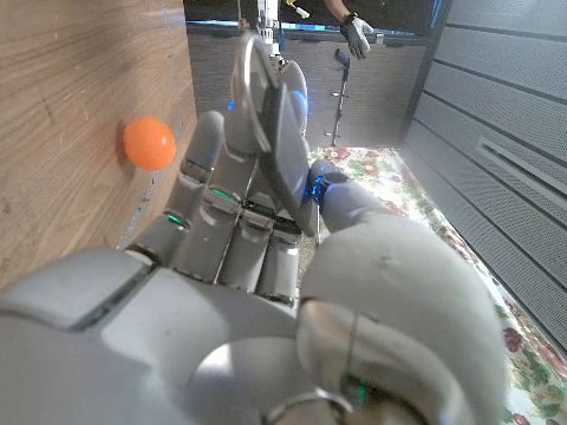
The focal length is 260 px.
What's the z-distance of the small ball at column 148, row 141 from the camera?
roughly 0.378 metres
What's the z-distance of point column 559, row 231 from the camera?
roughly 1.217 metres
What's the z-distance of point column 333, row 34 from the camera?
roughly 1.832 metres
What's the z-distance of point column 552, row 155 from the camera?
roughly 1.244 metres
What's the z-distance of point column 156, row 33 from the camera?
roughly 0.545 metres
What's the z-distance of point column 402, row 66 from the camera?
roughly 1.977 metres
